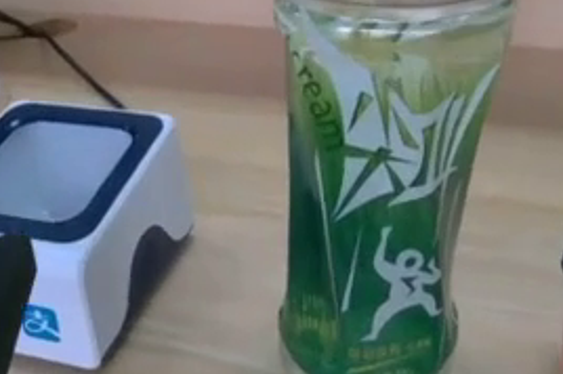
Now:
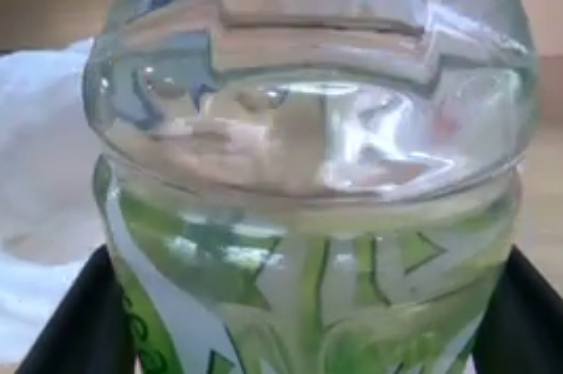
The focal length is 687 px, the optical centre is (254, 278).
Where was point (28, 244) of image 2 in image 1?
out of view
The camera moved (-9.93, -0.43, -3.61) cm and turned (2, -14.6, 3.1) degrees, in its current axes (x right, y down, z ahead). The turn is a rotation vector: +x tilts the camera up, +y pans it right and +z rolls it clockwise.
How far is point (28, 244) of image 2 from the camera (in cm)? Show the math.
Match in image 1: out of view, so can't triangulate
Estimated depth: about 58.9 cm
